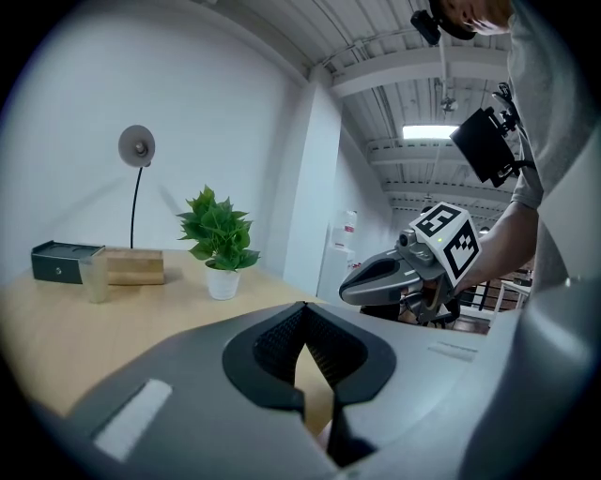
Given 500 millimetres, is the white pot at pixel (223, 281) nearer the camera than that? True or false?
True.
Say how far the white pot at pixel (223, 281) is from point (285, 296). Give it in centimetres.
20.8 centimetres.
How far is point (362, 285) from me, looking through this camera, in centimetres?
16.7 centimetres.
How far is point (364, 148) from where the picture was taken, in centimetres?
232.6 centimetres.
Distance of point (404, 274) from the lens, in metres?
0.145 metres.
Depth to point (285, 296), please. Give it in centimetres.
44.8 centimetres.
